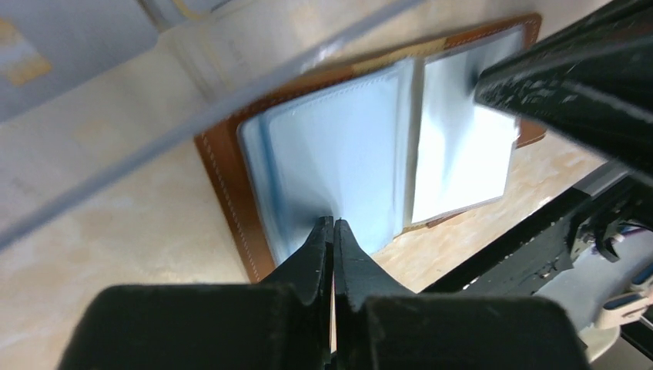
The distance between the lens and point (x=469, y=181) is 7 inches.
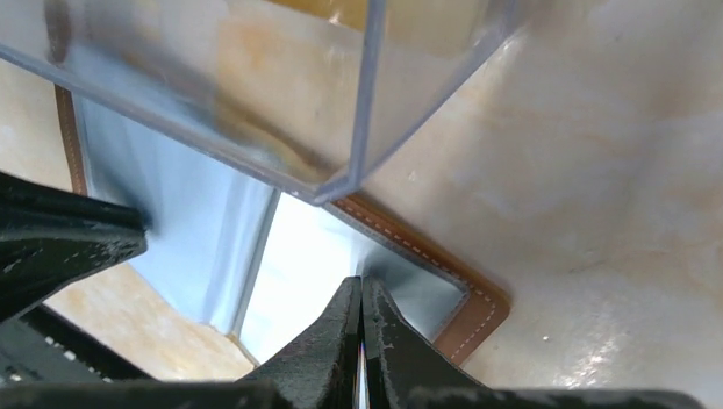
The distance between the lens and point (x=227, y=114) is 6 inches.
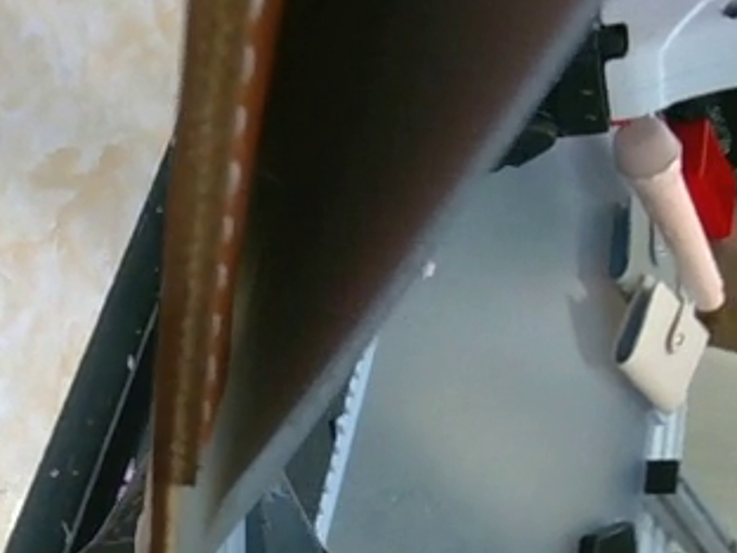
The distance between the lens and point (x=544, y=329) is 29 inches.
